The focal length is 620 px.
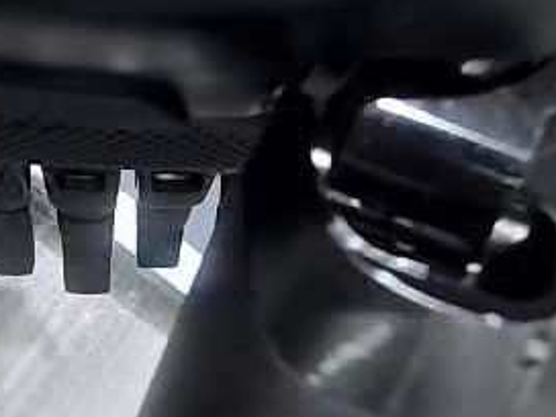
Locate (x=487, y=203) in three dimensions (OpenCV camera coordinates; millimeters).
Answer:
(19, 0, 62)

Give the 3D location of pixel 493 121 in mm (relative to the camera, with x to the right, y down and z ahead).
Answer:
(19, -7, 61)

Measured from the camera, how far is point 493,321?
57 millimetres

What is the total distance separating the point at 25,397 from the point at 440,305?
22.94 inches

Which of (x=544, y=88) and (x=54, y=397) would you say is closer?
(x=544, y=88)

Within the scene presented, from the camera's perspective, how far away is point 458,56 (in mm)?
61

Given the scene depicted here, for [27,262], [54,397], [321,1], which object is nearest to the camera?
[321,1]

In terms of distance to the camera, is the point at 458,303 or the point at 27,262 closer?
the point at 458,303

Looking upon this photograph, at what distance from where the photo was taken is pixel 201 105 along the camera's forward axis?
0.204 ft

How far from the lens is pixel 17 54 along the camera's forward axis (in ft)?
0.177

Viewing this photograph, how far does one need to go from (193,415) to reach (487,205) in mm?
37

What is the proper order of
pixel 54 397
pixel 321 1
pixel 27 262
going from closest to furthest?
pixel 321 1 → pixel 27 262 → pixel 54 397

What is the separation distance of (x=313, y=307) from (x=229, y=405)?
0.050ft

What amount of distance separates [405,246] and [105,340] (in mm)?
590

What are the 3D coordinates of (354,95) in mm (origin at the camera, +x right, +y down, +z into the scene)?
(7, -10, 61)

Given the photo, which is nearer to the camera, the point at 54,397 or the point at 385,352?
the point at 385,352

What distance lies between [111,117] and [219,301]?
0.023m

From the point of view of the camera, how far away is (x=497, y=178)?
6.1 cm

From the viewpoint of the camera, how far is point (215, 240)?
0.071m

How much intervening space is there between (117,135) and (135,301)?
0.585m

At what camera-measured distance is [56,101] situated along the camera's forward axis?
60 mm

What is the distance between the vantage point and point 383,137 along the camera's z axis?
5.9cm

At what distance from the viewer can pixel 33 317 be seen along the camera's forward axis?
57.4cm
